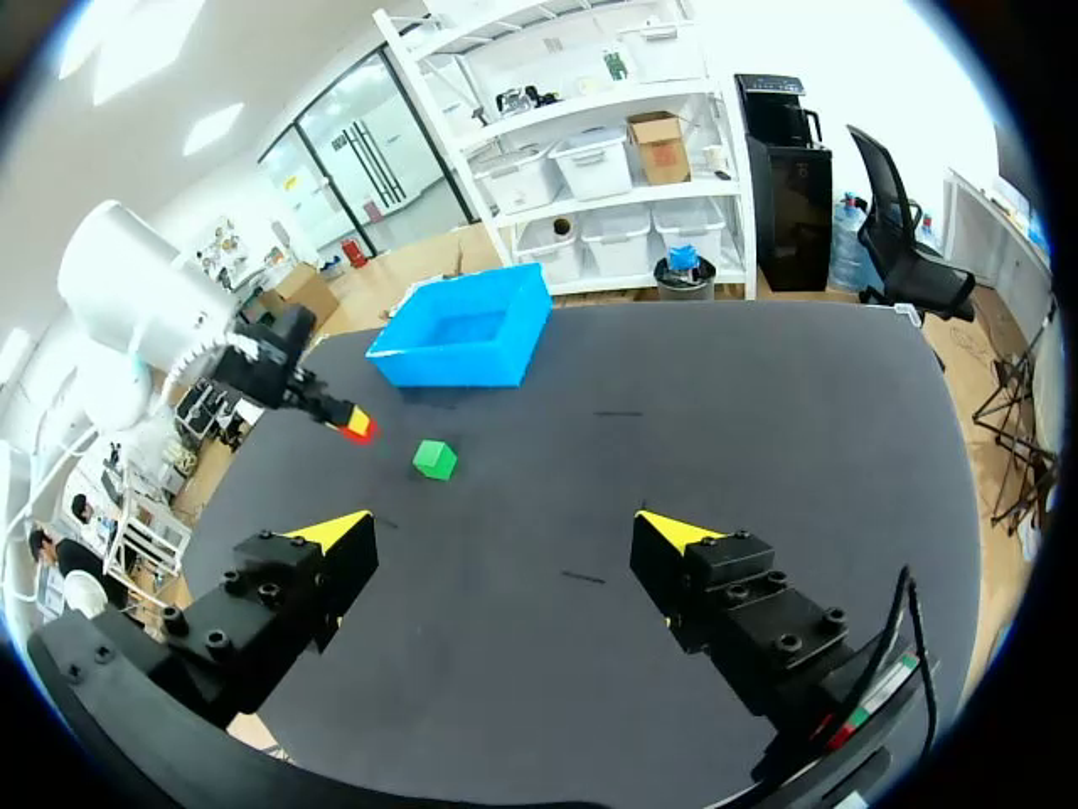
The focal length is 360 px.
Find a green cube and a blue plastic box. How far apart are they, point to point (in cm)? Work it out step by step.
Green cube: pixel (435, 459), depth ≈ 35.1 cm
Blue plastic box: pixel (465, 332), depth ≈ 54.0 cm
Difference in the image plane ≈ 16.0 cm
Depth difference = 54.0 - 35.1 = 18.9 cm
Straight-line distance = √(difference in the image plane² + depth difference²) = √(16.0² + 18.9²) = 24.8 cm
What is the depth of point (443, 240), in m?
3.253
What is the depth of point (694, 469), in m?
0.268
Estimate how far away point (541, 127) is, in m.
1.433
